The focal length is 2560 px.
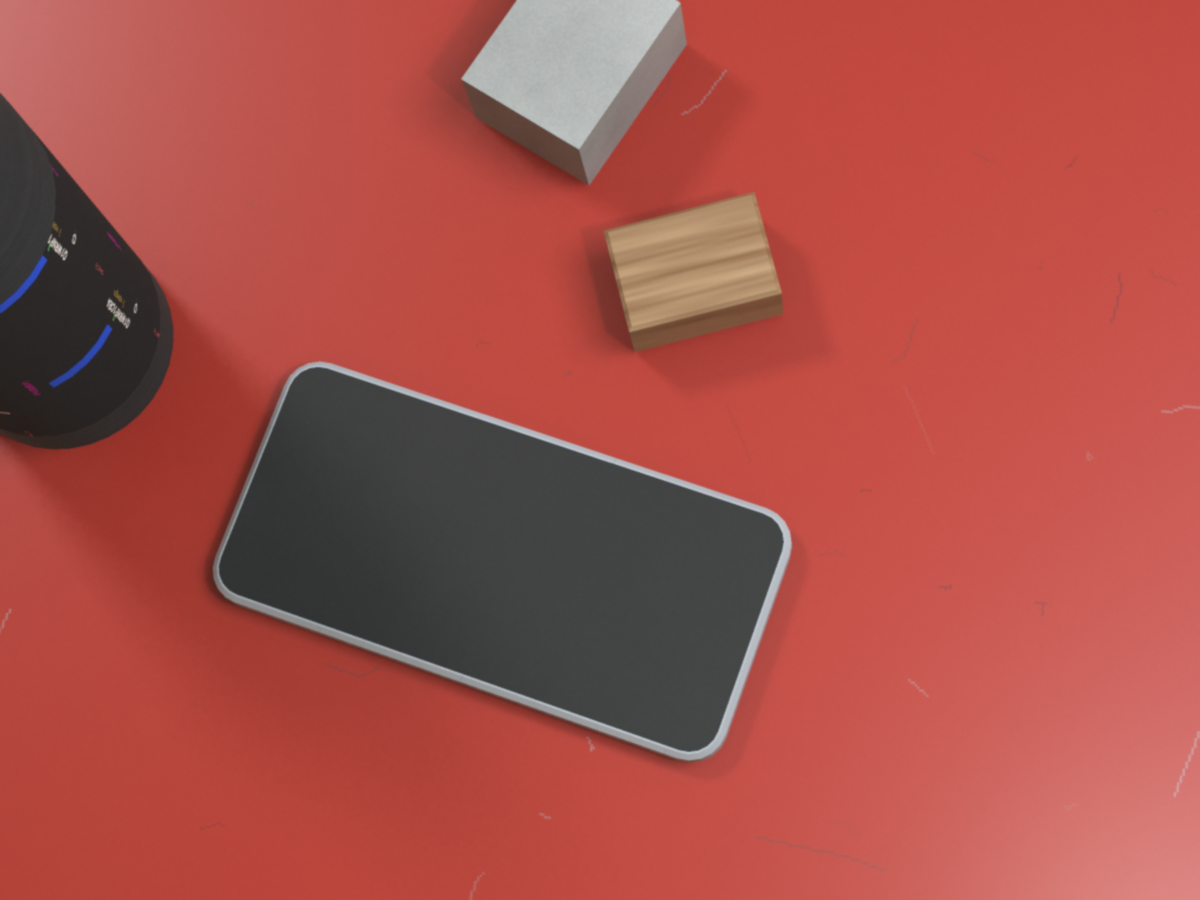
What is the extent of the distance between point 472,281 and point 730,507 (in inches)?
4.01

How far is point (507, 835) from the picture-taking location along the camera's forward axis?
0.69 m

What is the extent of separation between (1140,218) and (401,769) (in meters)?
0.26

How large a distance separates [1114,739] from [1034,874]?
0.04 meters

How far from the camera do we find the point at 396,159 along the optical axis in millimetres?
745

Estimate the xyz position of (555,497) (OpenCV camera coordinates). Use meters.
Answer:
(-0.012, 0.013, 0.707)

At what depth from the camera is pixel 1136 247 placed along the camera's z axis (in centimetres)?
71.8

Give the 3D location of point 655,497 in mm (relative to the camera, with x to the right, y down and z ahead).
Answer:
(15, 13, 704)

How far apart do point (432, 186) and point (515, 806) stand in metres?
0.18

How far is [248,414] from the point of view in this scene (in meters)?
0.73

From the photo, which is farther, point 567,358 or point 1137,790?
point 567,358

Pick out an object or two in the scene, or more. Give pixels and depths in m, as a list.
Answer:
- phone (505, 560): 0.704 m

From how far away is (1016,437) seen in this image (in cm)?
70.7

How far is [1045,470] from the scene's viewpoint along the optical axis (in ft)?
2.31

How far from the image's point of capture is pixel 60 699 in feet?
2.34

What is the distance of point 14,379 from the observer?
667 millimetres
